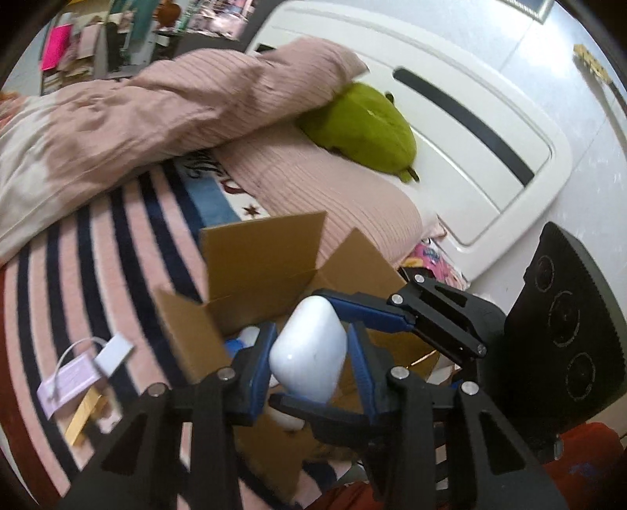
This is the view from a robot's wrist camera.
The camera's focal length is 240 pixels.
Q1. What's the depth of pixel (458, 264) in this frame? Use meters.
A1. About 0.607 m from the camera.

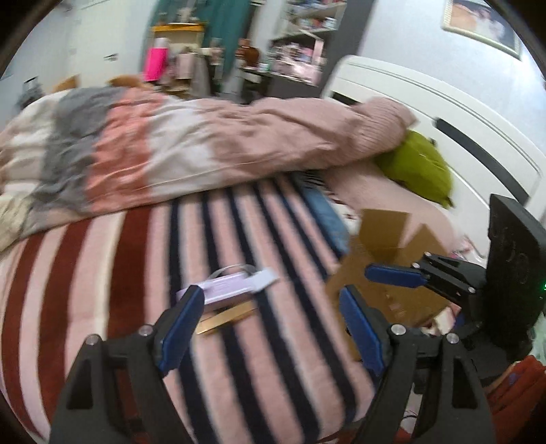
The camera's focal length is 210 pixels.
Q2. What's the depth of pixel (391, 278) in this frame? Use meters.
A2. About 0.172 m from the camera.

